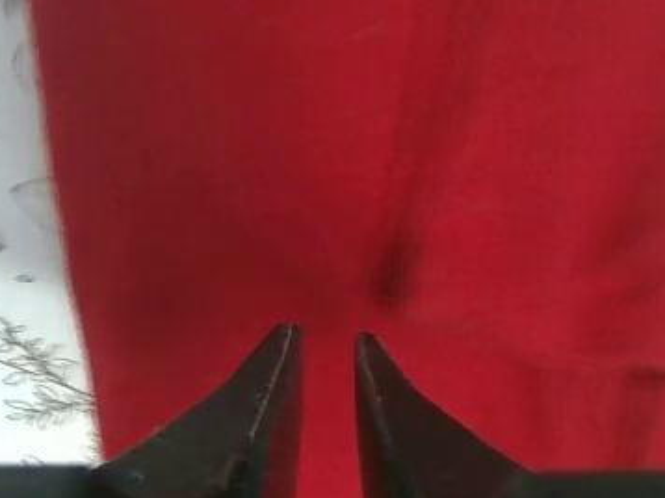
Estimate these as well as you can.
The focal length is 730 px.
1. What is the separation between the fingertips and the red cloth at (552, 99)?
0.07 meters
